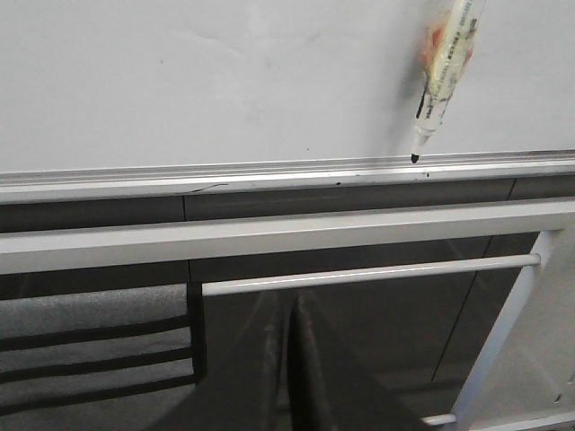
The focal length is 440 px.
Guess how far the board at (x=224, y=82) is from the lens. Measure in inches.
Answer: ~9.8 inches.
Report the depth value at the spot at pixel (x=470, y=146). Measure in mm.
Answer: ~307 millimeters.
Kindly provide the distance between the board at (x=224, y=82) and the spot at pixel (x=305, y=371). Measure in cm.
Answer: ~19.9 centimeters.
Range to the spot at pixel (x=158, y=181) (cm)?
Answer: ~27.7 centimeters.
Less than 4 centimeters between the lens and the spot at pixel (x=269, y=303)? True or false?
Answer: False.
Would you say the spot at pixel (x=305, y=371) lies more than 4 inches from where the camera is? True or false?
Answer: False.
